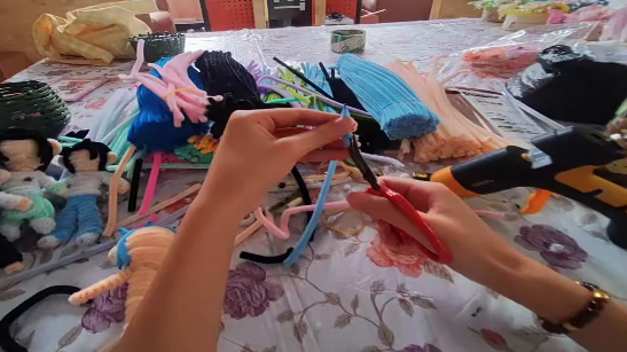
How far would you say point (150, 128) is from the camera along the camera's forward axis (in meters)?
0.356

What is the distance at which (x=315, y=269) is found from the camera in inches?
11.98

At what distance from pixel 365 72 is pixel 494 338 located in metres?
0.428

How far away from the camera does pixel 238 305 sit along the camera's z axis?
27.7cm

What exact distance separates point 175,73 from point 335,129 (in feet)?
0.988

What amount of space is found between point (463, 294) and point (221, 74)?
37.7 centimetres

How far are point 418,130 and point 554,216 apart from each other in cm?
16.1

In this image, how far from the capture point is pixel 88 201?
34.0 cm

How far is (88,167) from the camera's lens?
1.162ft

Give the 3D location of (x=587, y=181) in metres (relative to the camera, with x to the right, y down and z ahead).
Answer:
(0.204, 0.003, 0.294)

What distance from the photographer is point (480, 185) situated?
32.3 cm

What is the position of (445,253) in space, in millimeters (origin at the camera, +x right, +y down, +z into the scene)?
(75, 57, 227)

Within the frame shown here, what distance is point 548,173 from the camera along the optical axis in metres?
0.293

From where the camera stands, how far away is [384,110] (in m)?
0.426

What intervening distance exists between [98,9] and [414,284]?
2.979ft

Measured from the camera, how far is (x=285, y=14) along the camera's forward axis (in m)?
4.116

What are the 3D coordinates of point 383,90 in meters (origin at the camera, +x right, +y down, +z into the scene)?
(0.088, -0.145, 0.456)
